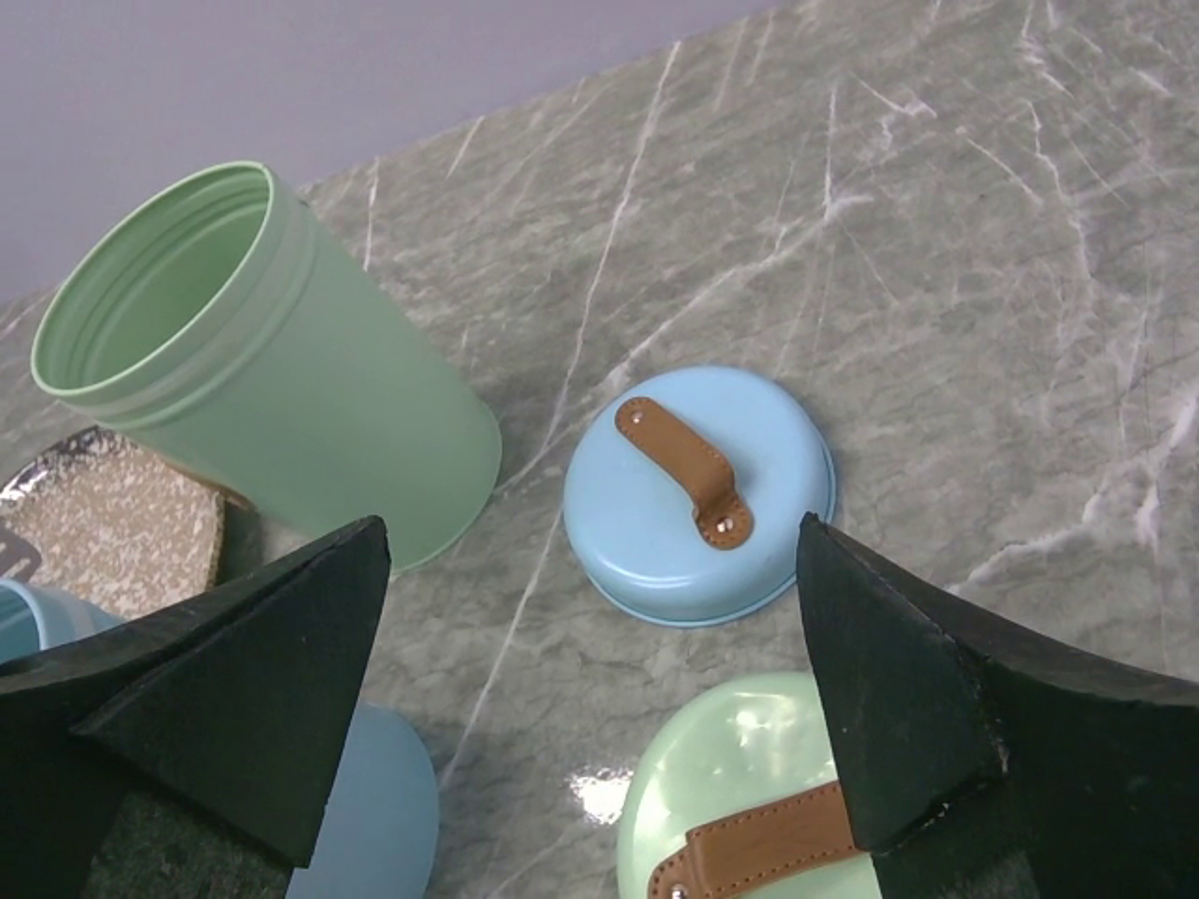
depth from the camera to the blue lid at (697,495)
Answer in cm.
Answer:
About 26.0 cm.
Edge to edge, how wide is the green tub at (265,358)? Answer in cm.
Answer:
Roughly 9.8 cm.
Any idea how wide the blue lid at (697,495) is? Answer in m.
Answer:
0.104 m or so.
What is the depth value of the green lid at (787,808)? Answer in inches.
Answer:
Roughly 8.0 in from the viewpoint.
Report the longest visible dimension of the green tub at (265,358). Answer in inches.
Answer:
around 7.3 in
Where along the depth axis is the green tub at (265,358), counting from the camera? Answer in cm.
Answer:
I'd say 24.4 cm.
